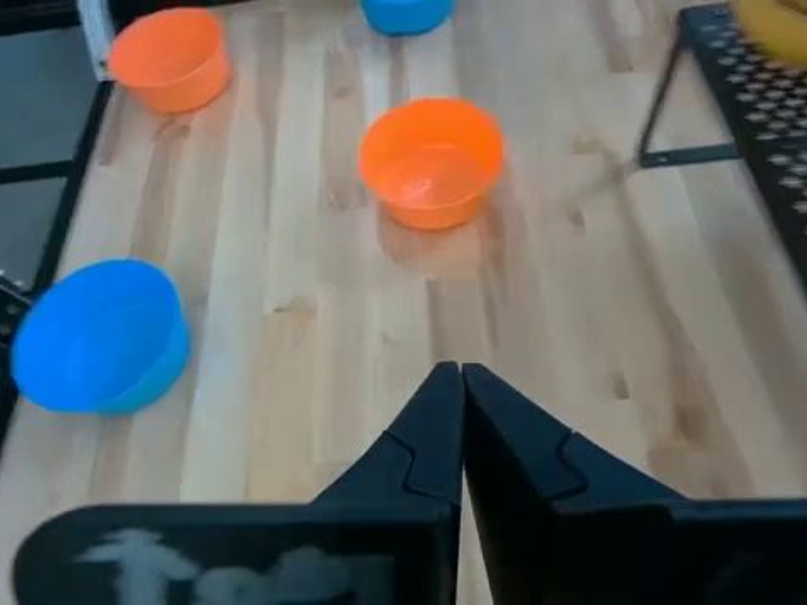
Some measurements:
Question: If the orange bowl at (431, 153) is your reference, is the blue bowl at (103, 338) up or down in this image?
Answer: down

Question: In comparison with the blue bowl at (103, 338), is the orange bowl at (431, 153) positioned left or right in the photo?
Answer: right

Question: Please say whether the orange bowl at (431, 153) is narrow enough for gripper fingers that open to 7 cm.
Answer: No.

